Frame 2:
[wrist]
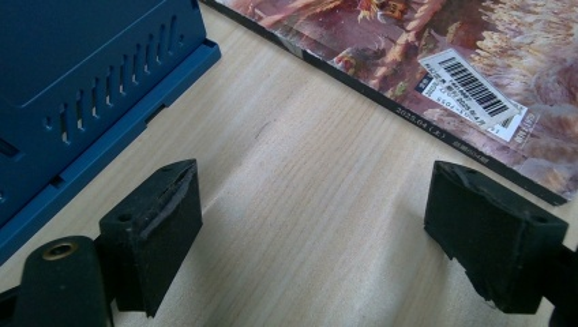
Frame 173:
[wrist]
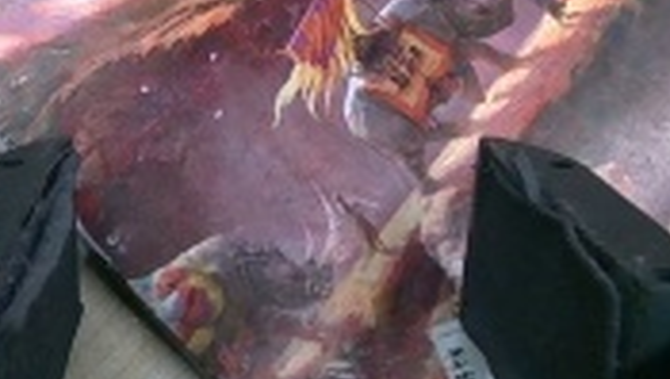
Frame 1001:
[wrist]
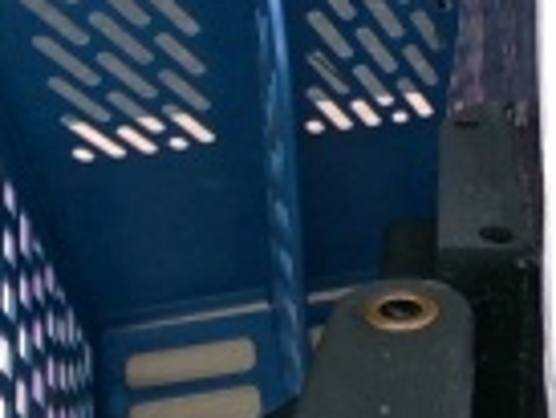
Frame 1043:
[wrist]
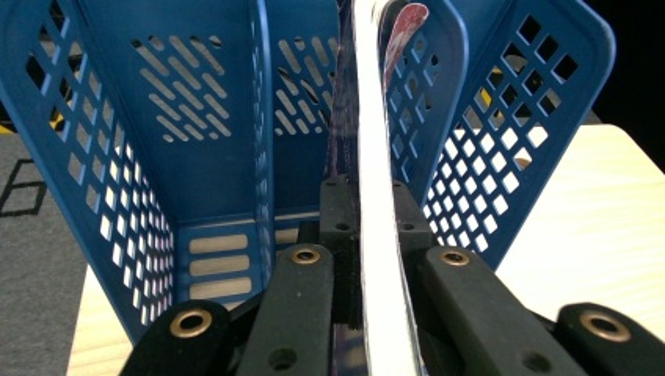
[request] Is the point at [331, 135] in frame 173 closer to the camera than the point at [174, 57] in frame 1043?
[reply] Yep.
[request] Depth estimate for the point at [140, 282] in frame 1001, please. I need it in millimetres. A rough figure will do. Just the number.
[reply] 421
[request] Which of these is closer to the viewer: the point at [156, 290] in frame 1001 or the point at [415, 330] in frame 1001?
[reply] point at [415, 330] in frame 1001
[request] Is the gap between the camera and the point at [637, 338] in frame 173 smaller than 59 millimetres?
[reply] Nope.
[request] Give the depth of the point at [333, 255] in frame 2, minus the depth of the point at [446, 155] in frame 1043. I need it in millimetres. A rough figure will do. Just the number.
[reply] -206
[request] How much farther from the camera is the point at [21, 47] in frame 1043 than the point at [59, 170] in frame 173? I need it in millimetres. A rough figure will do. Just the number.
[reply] 33
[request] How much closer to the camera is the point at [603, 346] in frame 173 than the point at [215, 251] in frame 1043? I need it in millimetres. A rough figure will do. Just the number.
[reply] 275
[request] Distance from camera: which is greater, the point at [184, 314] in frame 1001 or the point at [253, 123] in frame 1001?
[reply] point at [184, 314] in frame 1001
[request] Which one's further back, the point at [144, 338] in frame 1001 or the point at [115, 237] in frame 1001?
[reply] point at [144, 338] in frame 1001
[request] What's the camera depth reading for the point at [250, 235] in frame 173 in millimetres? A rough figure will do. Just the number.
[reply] 111
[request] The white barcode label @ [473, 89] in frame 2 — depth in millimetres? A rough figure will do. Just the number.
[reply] 125
